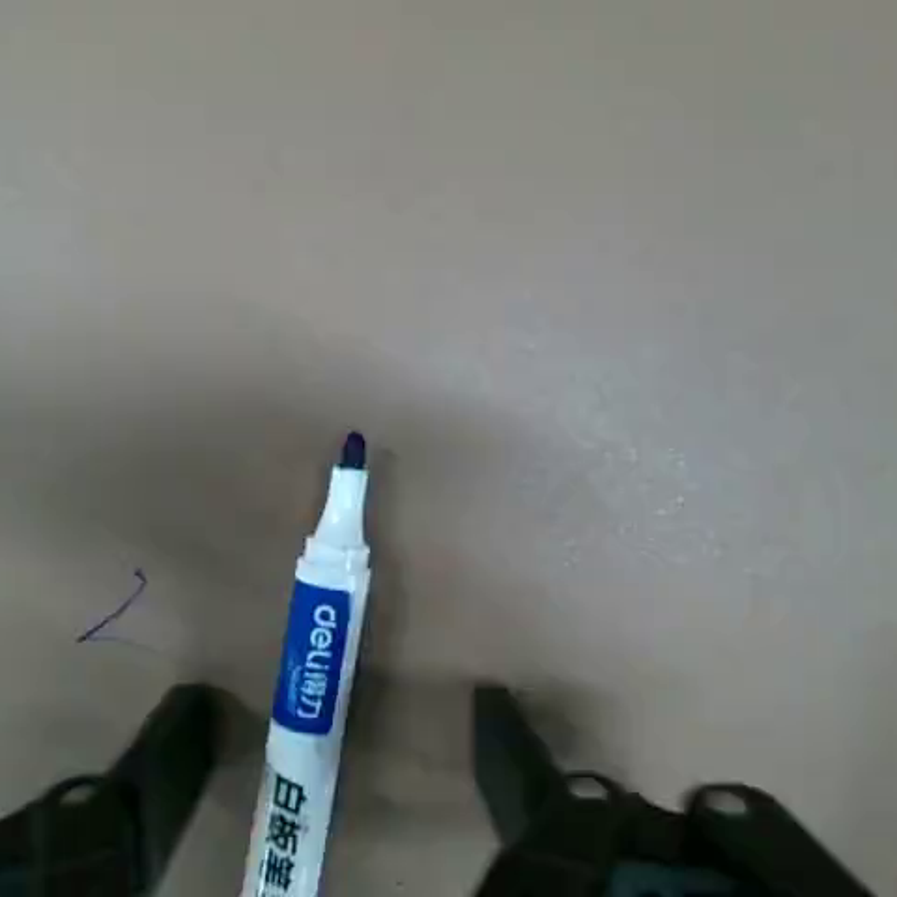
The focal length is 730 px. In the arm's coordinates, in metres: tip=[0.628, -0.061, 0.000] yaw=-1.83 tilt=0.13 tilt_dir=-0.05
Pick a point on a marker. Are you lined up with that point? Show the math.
Marker: at (314, 654)
Going straight down, the gripper lands at: (347, 705)
Offset right in the picture ≈ -0.005 m
Offset up in the picture ≈ 0.015 m
Picture right, in the arm's axes = (cos(yaw), sin(yaw)) = (cos(-1.83), sin(-1.83)) = (-0.256, -0.967)
Picture up, in the arm's axes = (-sin(yaw), cos(yaw)) = (0.967, -0.256)
Move = offset right × picture right + offset up × picture up = -0.005 × (-0.256, -0.967) + 0.015 × (0.967, -0.256) = (0.016, 0.001) m
New position = tip + move = (0.628, -0.061) + (0.016, 0.001) = (0.644, -0.060) m
Distance to move = √(0.016² + 0.001²) = 0.016 m
Lined up (within 0.02 m)? 0.016 < 0.02, so yes
